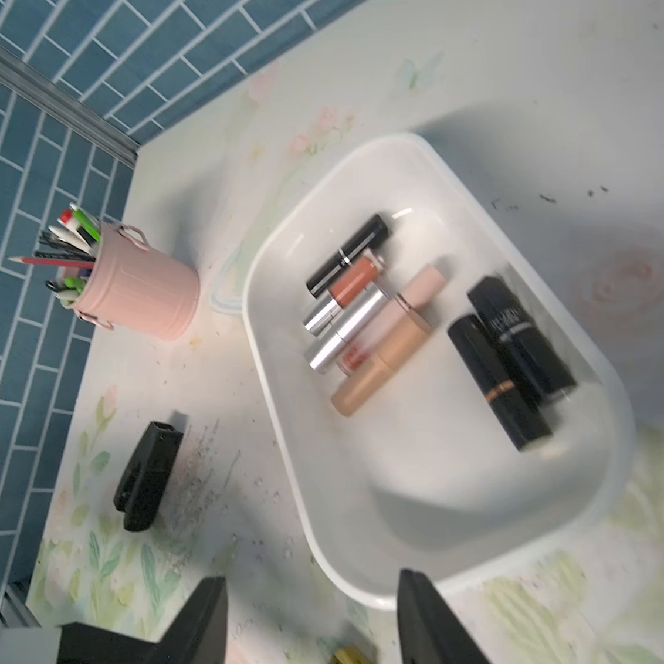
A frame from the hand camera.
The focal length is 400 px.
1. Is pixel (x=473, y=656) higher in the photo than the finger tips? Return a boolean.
False
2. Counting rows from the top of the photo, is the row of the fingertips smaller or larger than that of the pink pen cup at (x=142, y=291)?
Larger
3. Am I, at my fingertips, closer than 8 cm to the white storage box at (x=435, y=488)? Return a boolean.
False
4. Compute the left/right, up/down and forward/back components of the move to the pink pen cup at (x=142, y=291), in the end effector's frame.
Left by 17.5 cm, then down by 3.7 cm, then forward by 34.9 cm
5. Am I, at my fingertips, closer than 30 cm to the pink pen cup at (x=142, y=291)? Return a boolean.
False
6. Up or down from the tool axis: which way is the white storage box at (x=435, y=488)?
Down
